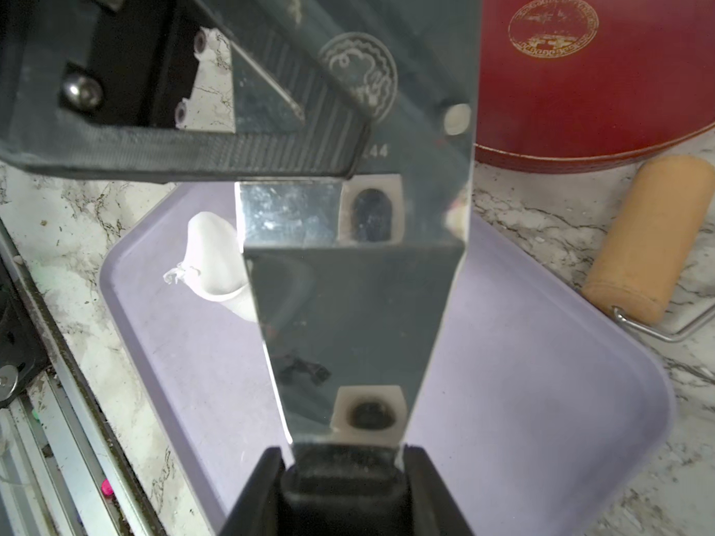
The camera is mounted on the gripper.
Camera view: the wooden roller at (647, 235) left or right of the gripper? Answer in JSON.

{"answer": "right"}

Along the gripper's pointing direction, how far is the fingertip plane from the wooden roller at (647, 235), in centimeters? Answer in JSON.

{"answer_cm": 12.7}

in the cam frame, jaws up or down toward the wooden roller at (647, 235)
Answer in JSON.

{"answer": "up"}

